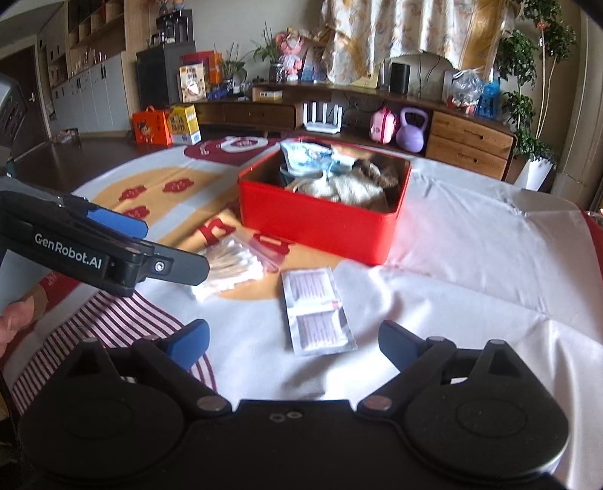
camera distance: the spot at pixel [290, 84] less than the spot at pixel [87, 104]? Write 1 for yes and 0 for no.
1
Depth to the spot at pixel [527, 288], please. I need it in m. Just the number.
0.253
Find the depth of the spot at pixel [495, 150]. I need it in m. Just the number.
1.182
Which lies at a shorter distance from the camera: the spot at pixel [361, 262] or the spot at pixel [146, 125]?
spot at pixel [361, 262]
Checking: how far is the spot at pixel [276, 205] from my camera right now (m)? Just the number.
0.291
